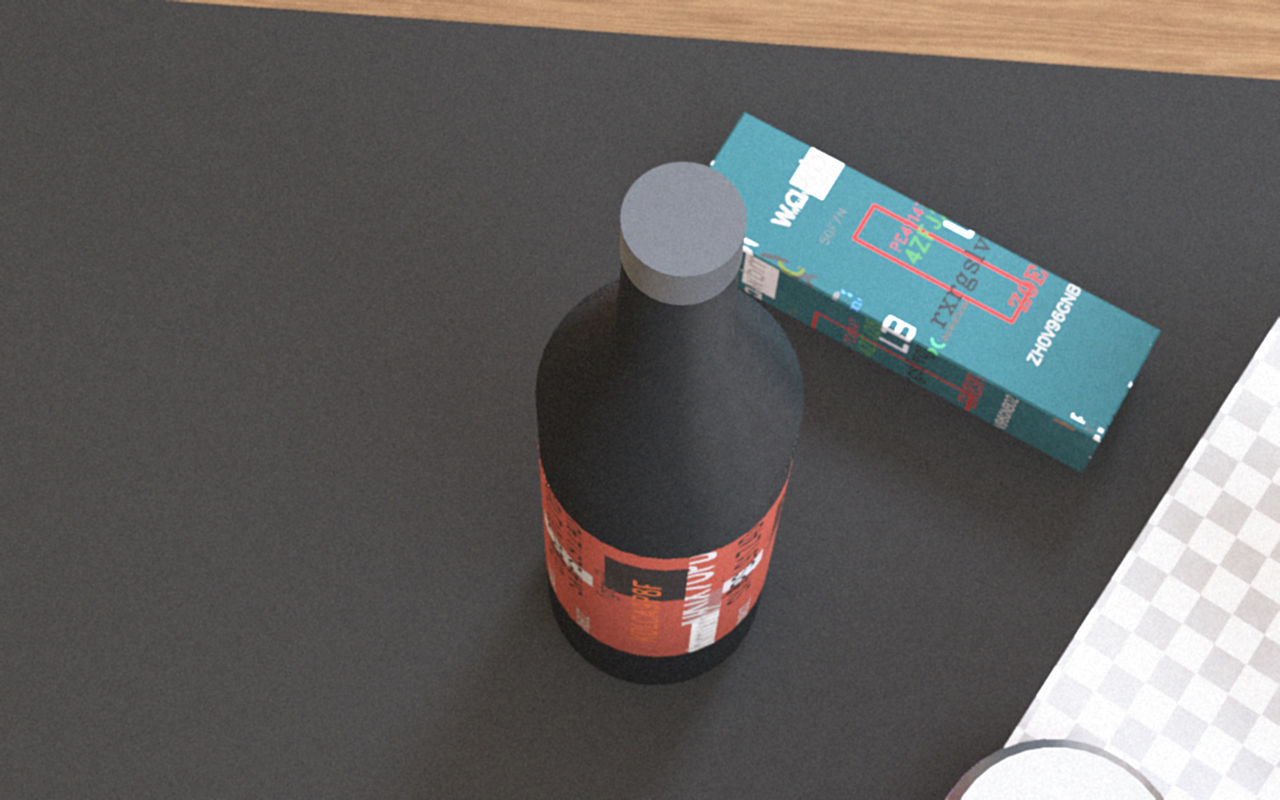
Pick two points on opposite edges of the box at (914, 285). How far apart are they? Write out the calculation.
Actual span ≈ 5.8 cm
Opposite edges: (875, 360), (950, 220)
Span in pixels = √((950 − 875)² + (360 − 220)²) = 159 px
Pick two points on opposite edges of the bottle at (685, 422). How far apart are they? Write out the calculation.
Actual span ≈ 7.3 cm
Opposite edges: (538, 431), (801, 415)
Span in pixels = √((801 − 538)² + (431 − 415)²) = 263 px
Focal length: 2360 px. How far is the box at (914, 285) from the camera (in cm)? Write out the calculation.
Distance = focal length × actual span / span in pixels = 2360 × 5.8 / 159 = 86.1 cm
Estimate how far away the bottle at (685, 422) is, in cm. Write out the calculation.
Distance = focal length × actual span / span in pixels = 2360 × 7.3 / 263 = 65.5 cm
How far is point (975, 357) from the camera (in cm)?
83.7
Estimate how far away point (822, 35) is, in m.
1.83
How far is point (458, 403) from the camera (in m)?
0.86
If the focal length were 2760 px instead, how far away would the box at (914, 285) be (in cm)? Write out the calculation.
Distance = focal length × actual span / span in pixels = 2760 × 5.8 / 159 = 100.7 cm
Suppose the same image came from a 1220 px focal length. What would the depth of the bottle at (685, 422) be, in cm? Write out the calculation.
Distance = focal length × actual span / span in pixels = 1220 × 7.3 / 263 = 33.9 cm
